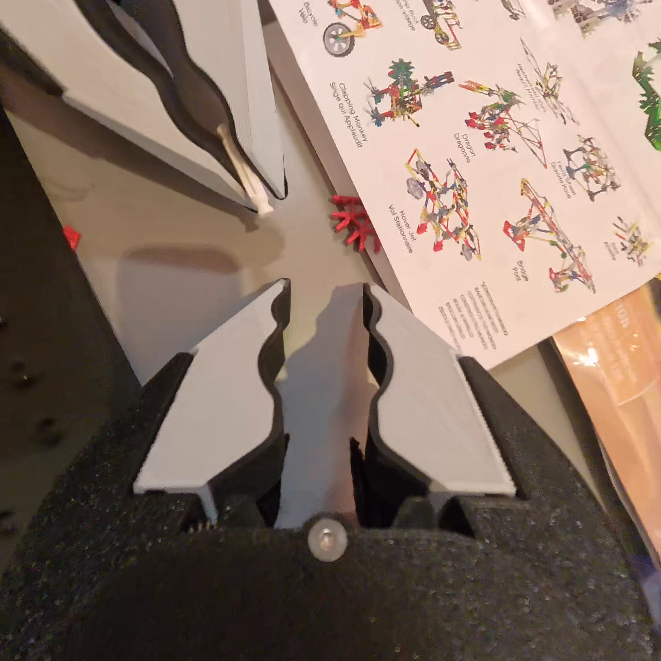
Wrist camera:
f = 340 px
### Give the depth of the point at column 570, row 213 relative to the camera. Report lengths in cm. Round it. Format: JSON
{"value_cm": 16}

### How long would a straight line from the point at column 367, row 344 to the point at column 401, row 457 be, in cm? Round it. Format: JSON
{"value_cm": 9}

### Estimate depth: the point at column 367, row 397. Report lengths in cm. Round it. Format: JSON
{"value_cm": 16}

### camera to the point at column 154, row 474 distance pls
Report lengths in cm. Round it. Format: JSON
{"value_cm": 6}

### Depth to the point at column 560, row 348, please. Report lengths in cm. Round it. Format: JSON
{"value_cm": 16}

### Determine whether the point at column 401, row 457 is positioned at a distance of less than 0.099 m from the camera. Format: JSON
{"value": true}

